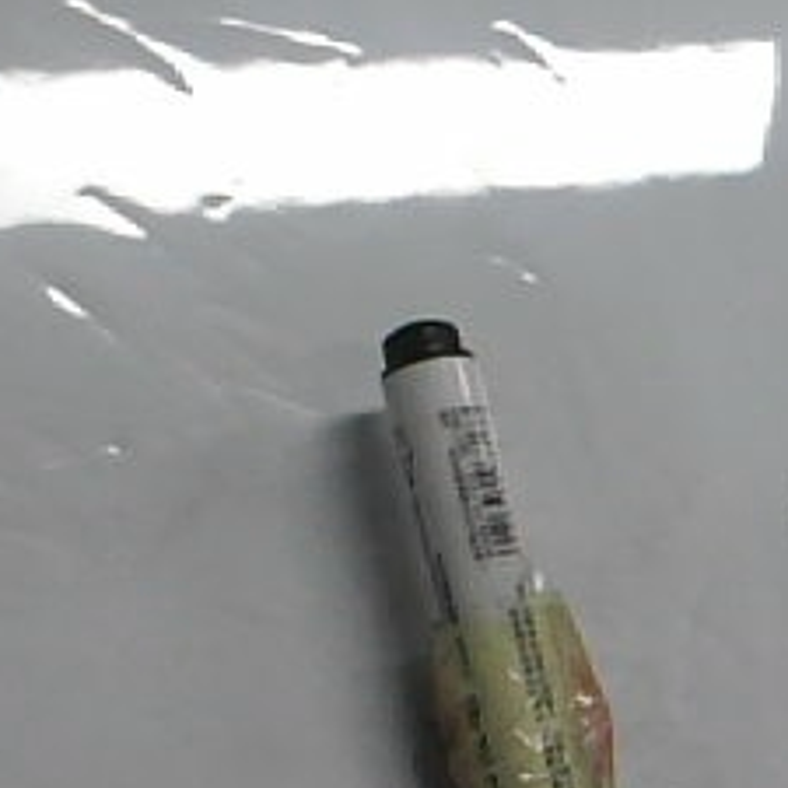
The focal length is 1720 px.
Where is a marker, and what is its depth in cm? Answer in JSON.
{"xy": [513, 670], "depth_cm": 26.9}
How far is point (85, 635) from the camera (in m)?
0.270
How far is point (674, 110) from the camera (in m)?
0.327
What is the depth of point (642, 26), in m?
0.327
